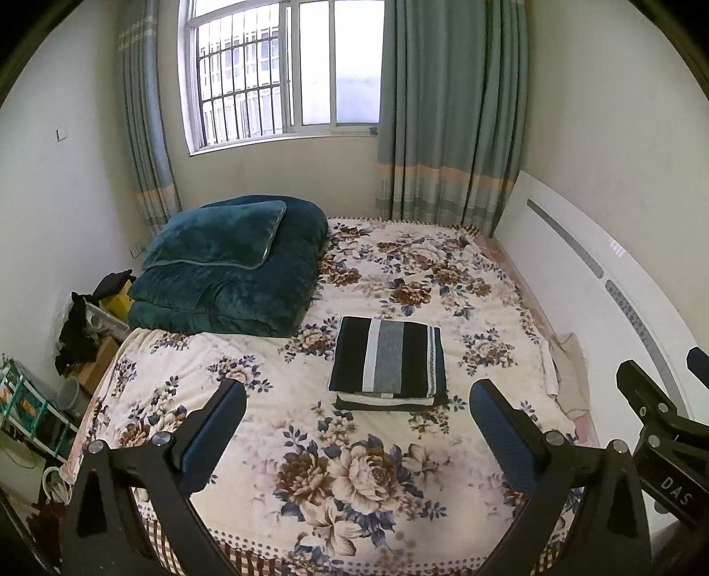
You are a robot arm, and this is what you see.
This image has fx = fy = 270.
Query: Camera-wise, the folded teal quilt located at (231, 270) or the floral bedspread located at (399, 465), which is closer?
Result: floral bedspread
Query: Given 17 inches, is the surface at (212, 352) nearer the camera than that?
Result: No.
Query: Which has more distance from the camera: the surface at (314, 306) or the folded striped garment located at (388, 359)?
Result: surface at (314, 306)
Query: From where the camera is, is the surface at (415, 498) the more distant one compared to the surface at (425, 235)?
Result: No.
Query: The floral bedspread located at (399, 465) and the folded striped garment located at (388, 359): distance, in inches? Leave out the unit.
Result: 10.5
Query: Work out whether the surface at (222, 212) or the surface at (317, 360) is the more distant one.
Result: surface at (222, 212)
Query: How distant is the surface at (314, 306) from the surface at (317, 360), in inches? Leave out the unit.
Result: 8.9
